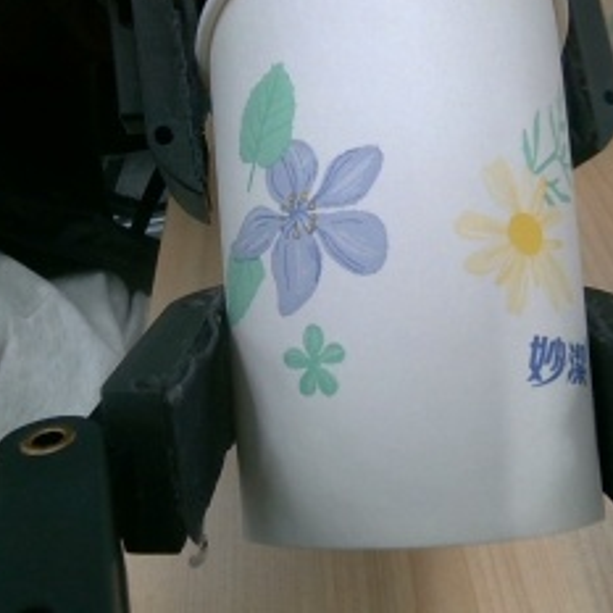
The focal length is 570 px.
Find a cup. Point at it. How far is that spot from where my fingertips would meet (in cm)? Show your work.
Where the fingertips would meet: pixel (396, 330), depth ≈ 11.2 cm
Cup: pixel (406, 282), depth ≈ 6.9 cm
Forward = object depth - fingertip depth = 6.9 - 11.2 = -4.3 cm
Right of the fingertips ≈ -0.2 cm
Down from the fingertips ≈ -0.8 cm
Distance = sqrt(forward^2 + right^2 + down^2) = sqrt((-4.3)^2 + (-0.2)^2 + (-0.8)^2) = 4.4 cm
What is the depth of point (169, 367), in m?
0.067
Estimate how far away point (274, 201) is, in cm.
7.5
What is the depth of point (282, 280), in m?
0.074
